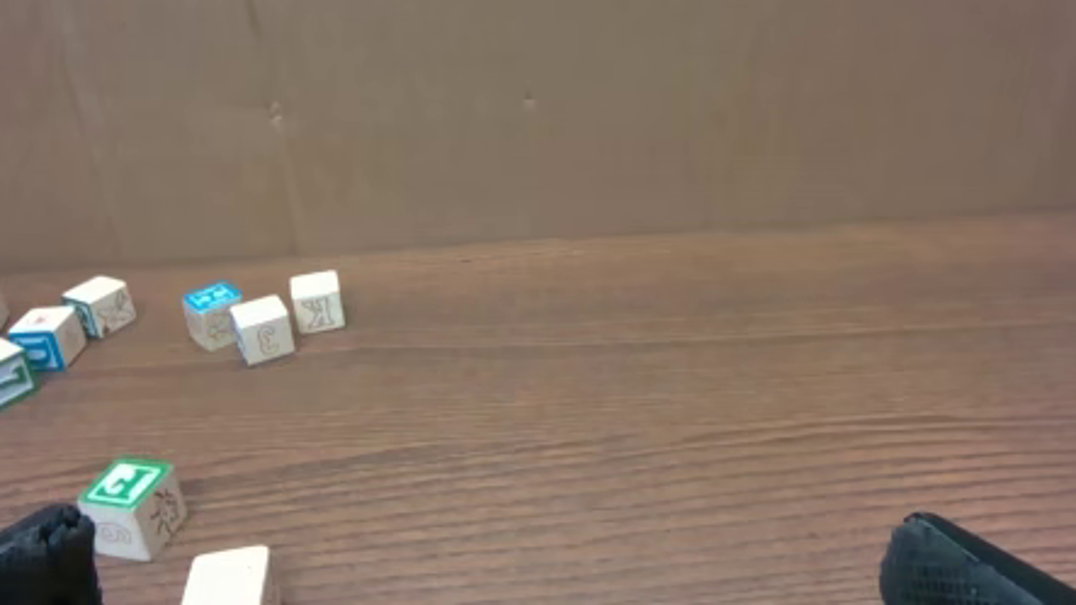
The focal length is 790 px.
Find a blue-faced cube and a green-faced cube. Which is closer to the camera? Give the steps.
Blue-faced cube: at (210, 302), depth ≈ 50.2 cm
Green-faced cube: at (134, 506), depth ≈ 33.5 cm
Depths: 33.5 < 50.2
Closer: green-faced cube
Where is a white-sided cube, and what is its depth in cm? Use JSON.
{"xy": [231, 603], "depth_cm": 28.6}
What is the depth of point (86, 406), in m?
0.461
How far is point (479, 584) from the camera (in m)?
0.326
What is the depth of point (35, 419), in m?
0.451
